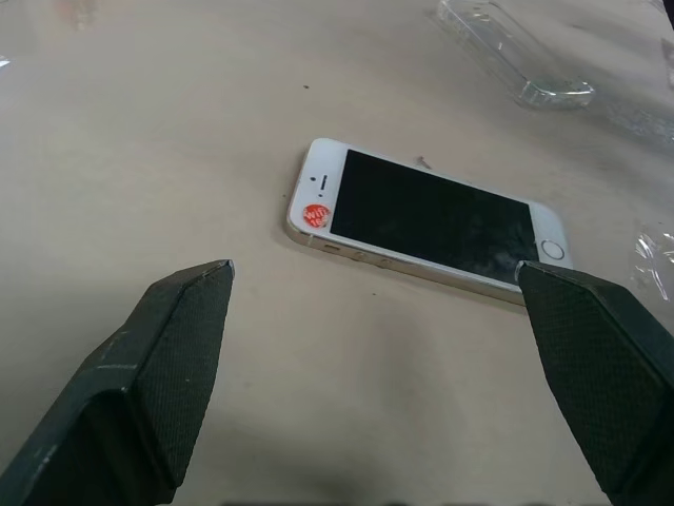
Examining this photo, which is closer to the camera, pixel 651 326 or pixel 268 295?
pixel 651 326

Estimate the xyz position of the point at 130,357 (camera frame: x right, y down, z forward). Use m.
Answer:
(-0.030, 0.015, 0.060)

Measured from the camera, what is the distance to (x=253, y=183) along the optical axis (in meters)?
0.155

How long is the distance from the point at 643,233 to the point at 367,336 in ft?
0.521

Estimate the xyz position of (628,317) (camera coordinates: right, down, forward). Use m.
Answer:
(0.048, 0.010, 0.067)

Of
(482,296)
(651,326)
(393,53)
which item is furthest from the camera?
(393,53)

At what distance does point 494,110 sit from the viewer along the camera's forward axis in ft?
0.782

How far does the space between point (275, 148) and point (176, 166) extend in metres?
0.040

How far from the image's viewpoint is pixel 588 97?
0.882 feet

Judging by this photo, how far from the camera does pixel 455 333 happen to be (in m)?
0.138

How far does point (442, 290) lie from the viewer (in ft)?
0.490

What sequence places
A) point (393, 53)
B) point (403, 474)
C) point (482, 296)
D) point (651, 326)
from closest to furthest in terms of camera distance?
1. point (651, 326)
2. point (403, 474)
3. point (482, 296)
4. point (393, 53)

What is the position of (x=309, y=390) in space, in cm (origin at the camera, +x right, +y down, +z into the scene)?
(-0.8, 3.7, 11.2)

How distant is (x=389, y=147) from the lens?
0.634 feet

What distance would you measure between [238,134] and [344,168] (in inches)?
1.80

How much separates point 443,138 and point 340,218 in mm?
89

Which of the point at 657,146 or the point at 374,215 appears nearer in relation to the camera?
the point at 374,215

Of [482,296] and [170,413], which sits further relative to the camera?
[482,296]

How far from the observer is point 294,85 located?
20.2 cm

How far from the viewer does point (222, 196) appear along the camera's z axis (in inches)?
5.80

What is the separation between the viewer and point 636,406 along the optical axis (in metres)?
0.062

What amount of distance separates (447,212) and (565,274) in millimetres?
88

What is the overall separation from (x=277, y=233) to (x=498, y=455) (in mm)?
95
